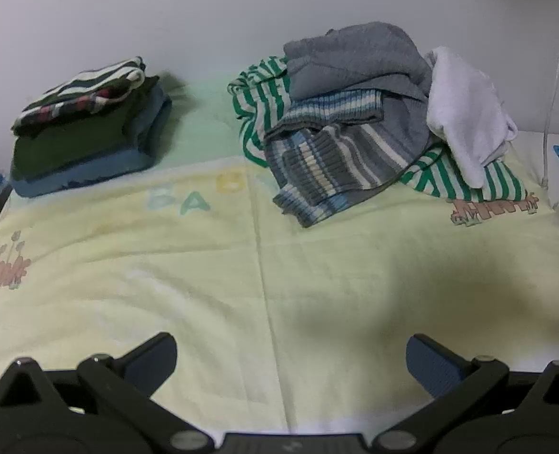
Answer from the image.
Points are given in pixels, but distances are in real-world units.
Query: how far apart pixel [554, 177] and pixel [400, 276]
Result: 49.5 centimetres
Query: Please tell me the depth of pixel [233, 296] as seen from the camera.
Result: 31.3 centimetres
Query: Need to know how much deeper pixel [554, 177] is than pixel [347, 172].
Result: 16.5 centimetres
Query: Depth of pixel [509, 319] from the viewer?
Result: 26.2 centimetres
